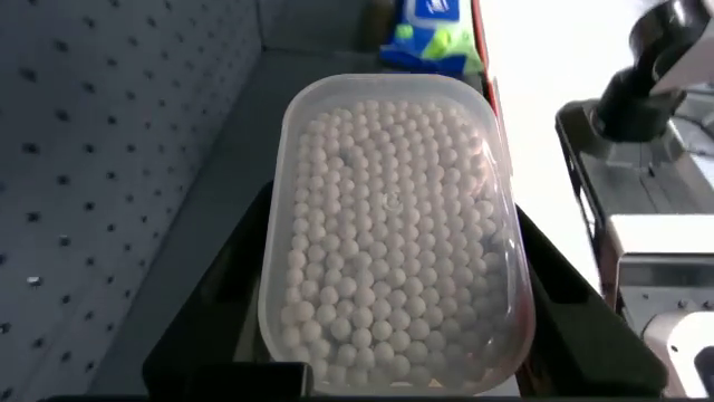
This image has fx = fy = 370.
Query: Determine the distance from the spot at pixel (22, 366) to the spot at pixel (77, 290). Use m. Roughly is fine.
Result: 0.04 metres
Query: I'd like the distance from the camera to the spot at pixel (22, 366).
a: 0.09 metres
b: 0.19 metres
Result: b: 0.19 metres
Query: Of the spot at pixel (196, 203) and the spot at pixel (77, 290), which is a longer way from the camera?
a: the spot at pixel (77, 290)
b: the spot at pixel (196, 203)
Result: b: the spot at pixel (196, 203)
Query: the spot at pixel (209, 250) further than 0.17 metres from cam
a: No
b: Yes
Result: b: Yes
